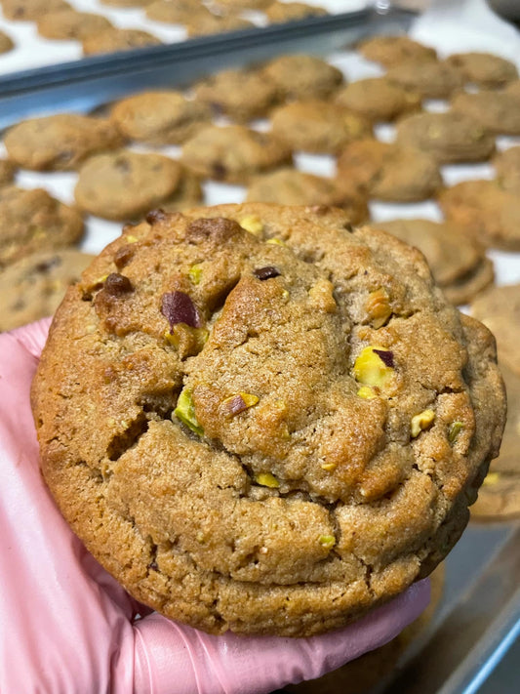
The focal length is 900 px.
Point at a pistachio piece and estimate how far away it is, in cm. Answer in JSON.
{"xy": [187, 412], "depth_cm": 20.2}
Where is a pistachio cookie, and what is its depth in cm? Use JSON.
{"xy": [266, 418], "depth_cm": 19.5}
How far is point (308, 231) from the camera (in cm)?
23.4
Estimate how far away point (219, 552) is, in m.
0.189
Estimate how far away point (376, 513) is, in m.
0.194
